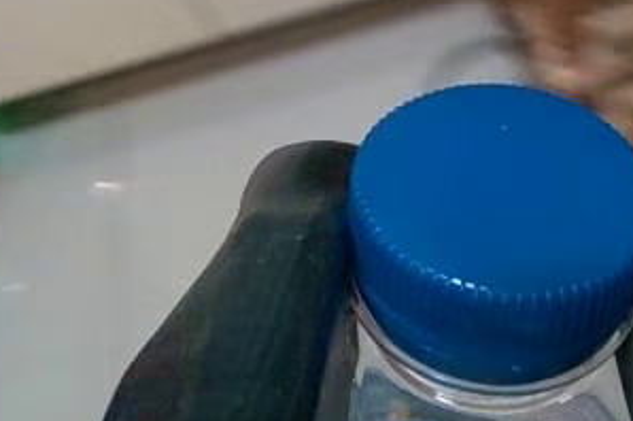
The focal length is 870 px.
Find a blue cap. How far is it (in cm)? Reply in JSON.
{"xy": [502, 211], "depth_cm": 7.6}
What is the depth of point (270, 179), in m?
0.083
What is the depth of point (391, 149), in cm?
8.2
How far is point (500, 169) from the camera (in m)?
0.080
